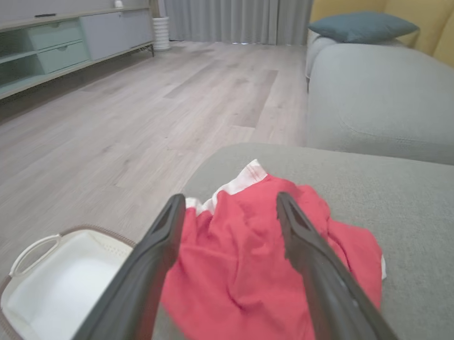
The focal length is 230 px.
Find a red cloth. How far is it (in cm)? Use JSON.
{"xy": [234, 291], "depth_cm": 17.3}
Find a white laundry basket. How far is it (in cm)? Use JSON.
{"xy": [49, 293], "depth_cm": 47.9}
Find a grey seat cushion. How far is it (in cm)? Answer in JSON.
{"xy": [444, 214], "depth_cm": 26.2}
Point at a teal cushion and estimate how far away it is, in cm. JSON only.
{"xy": [360, 27], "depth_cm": 129.9}
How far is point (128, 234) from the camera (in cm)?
71.9
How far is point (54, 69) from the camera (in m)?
1.592
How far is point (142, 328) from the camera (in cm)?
5.9
